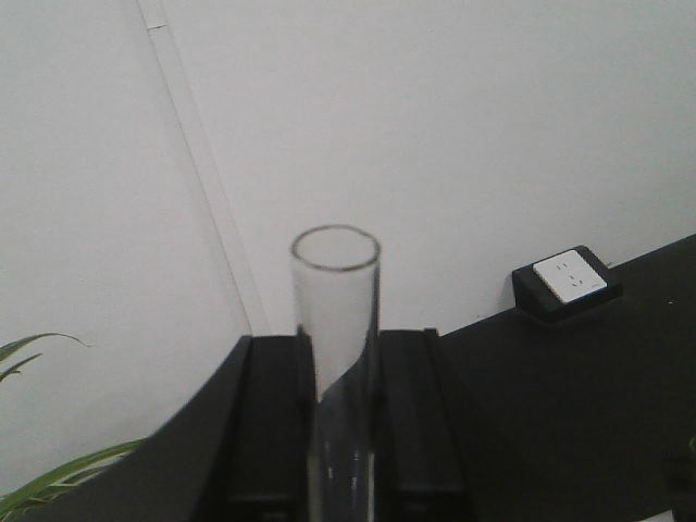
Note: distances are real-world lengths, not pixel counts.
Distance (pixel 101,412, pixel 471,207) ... 62.7 cm
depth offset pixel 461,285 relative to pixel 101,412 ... 14.5 cm
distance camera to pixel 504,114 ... 85.2 cm
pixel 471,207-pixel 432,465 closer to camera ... pixel 432,465
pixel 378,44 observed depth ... 76.9 cm
